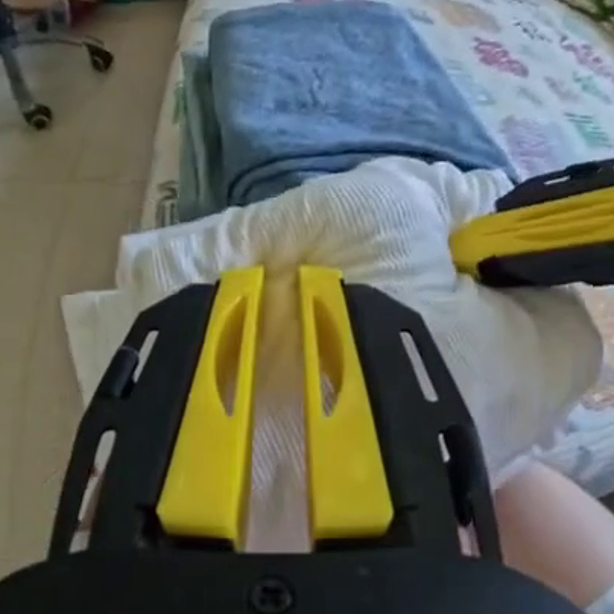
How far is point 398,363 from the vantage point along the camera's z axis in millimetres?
91

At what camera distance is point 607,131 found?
0.709 m

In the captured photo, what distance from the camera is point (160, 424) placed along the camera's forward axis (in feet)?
0.250

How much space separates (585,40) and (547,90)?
0.455 meters

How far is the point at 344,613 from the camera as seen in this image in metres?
0.048

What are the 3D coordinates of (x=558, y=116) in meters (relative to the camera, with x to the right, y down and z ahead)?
(0.499, -0.357, 0.699)

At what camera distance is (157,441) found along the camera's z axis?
0.073 m

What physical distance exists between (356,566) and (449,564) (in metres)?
0.013

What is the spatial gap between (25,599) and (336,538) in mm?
48

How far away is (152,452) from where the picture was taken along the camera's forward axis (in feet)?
0.235

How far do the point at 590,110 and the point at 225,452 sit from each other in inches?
39.53

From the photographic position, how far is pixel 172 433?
2.97 inches

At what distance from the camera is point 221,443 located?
7.5 cm

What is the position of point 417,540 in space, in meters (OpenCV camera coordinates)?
(0.018, 0.037, 0.061)

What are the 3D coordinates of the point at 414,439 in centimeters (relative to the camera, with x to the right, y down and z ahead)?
(2.0, 2.5, 7.6)

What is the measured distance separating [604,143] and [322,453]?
91.5cm

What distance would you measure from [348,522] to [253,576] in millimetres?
19

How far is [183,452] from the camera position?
0.073 metres
